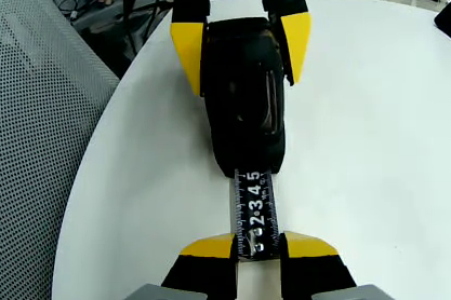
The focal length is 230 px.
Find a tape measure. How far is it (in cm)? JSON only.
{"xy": [256, 215], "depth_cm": 12.5}
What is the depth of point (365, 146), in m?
0.161
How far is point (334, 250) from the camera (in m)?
0.079
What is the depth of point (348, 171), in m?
0.149
